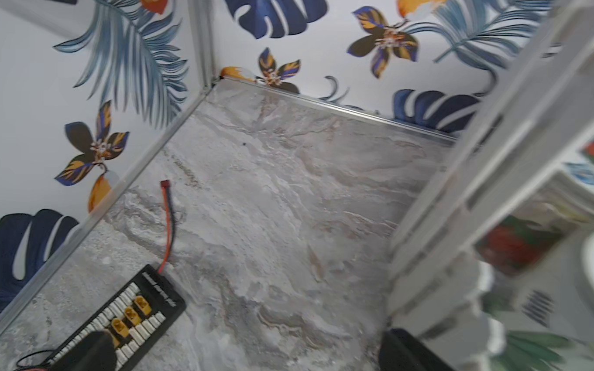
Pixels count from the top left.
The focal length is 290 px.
The camera sees point (x=340, y=262) at a depth of 38 cm.
Taking depth into account, point (x=340, y=262) and point (x=387, y=301) are 6 cm apart.
The camera sees point (x=280, y=55) at a depth of 58 cm.
In this image, point (x=513, y=11) is behind point (x=178, y=274) by roughly 11 cm.
Point (x=387, y=301) and point (x=173, y=97) differ in depth, and the closer of them is point (x=387, y=301).
The estimated distance from point (x=111, y=18) to point (x=173, y=97) is 16 cm.
